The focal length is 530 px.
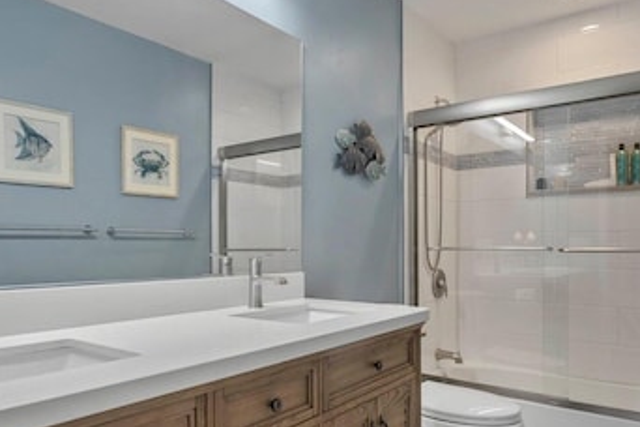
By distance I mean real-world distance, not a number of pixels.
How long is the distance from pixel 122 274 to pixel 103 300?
100 millimetres

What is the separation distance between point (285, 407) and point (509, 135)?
7.66 ft

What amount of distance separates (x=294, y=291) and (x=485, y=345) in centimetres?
154

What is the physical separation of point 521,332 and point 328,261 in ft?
4.48

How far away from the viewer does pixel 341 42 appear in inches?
94.7

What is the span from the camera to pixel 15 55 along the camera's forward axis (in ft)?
4.16

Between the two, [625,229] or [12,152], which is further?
[625,229]

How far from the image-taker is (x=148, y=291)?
151 centimetres

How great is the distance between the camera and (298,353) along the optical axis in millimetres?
1145

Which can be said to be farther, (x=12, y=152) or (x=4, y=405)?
(x=12, y=152)

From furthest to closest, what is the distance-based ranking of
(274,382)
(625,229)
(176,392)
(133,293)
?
(625,229)
(133,293)
(274,382)
(176,392)

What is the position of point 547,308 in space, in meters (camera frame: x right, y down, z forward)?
(1.25, 0.53, 2.88)

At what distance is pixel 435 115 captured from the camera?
288 centimetres

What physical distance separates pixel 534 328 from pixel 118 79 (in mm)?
2473

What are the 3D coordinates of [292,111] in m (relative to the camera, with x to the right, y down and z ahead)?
(-0.11, -0.40, 2.09)

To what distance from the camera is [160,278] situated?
1568 mm

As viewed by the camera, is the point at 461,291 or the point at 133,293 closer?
the point at 133,293

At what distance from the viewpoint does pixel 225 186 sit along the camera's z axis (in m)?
1.78

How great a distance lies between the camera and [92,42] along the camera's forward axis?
1428mm

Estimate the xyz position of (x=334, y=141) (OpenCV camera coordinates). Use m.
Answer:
(0.06, -0.31, 2.33)

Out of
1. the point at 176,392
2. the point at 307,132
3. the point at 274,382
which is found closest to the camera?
the point at 176,392

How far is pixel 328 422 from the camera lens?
4.11 ft

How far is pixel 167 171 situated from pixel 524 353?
2259 mm
